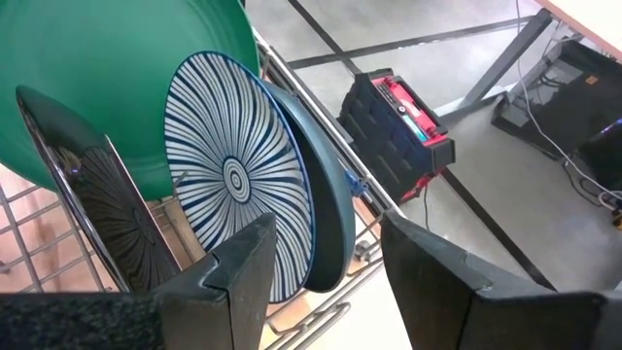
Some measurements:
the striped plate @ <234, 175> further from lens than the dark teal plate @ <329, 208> Yes.
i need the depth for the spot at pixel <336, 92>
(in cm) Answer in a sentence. Along the camera's viewing axis, the spot at pixel <336, 92> is 181.6 centimetres out.
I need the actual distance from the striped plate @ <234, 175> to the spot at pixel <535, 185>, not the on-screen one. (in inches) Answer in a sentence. The actual distance between the striped plate @ <234, 175> and the spot at pixel <535, 185> is close to 79.0 inches.
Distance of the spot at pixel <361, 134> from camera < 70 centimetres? No.
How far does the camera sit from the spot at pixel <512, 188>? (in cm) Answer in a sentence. Seen from the camera, the spot at pixel <512, 188> lies at a depth of 171.6 centimetres.
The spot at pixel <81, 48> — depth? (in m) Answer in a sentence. The spot at pixel <81, 48> appears at a camera distance of 0.273 metres.
